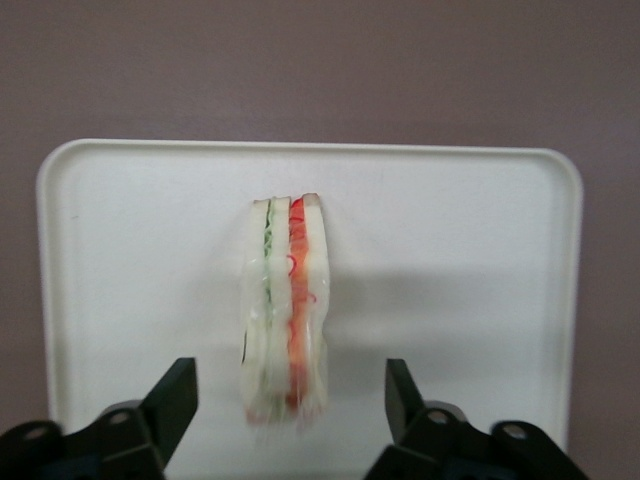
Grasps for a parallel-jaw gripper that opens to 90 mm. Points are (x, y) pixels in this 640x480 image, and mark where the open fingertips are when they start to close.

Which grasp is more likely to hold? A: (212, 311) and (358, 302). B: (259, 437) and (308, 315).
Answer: A

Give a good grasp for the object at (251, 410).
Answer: [[223, 298], [347, 293]]

